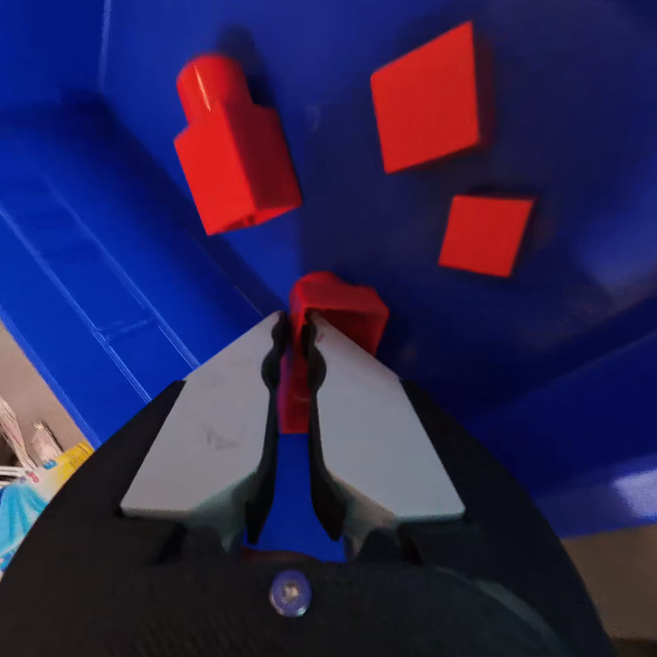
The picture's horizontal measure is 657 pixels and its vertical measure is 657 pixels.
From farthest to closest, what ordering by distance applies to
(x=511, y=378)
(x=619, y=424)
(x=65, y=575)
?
(x=511, y=378)
(x=619, y=424)
(x=65, y=575)

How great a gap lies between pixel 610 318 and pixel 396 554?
0.333 feet

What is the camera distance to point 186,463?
0.069 m

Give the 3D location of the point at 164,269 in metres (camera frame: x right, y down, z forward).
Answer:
(-0.087, -0.030, 0.179)

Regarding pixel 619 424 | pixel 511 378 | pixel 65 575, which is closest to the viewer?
pixel 65 575

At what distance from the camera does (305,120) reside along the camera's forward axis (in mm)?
143

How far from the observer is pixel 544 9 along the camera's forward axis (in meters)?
0.102

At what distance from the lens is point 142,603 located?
0.144 ft

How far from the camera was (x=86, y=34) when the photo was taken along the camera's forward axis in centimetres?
17.6

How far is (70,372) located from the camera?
13.0 cm

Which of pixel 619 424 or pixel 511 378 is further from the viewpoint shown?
pixel 511 378

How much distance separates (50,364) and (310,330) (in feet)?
0.345

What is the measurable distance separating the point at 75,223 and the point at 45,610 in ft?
0.581

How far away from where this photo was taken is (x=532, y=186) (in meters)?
0.115

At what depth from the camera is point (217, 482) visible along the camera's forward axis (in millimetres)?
65

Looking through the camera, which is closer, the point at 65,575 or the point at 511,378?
the point at 65,575

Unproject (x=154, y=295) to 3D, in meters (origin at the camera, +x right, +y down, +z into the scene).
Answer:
(-0.087, -0.016, 0.167)

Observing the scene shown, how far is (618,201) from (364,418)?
91 mm

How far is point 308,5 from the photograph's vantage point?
0.420 ft

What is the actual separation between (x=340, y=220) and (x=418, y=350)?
63 millimetres

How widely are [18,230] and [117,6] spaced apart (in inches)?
4.70

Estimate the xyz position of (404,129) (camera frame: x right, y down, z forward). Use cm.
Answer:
(1.9, -5.3, 10.1)
